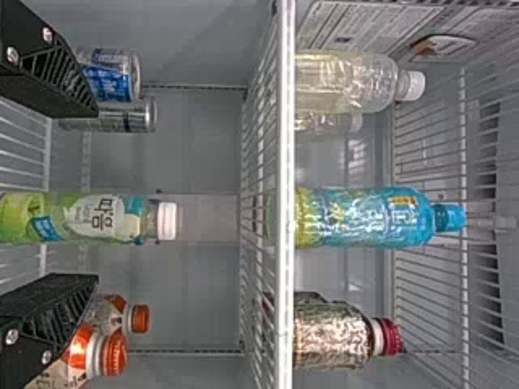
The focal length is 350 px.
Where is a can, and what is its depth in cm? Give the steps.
Position in the image: (109, 65)
Edges: (107, 49), (107, 101)
Size in pixels = 101 - 49 = 52 px
Real size ≈ 5.1 cm
Depth = focal length · real size / size in pixels = 350 · 5.1 / 52 = 34.3 cm
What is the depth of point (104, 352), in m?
0.340
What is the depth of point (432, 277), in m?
0.549
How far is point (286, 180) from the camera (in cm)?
29.9
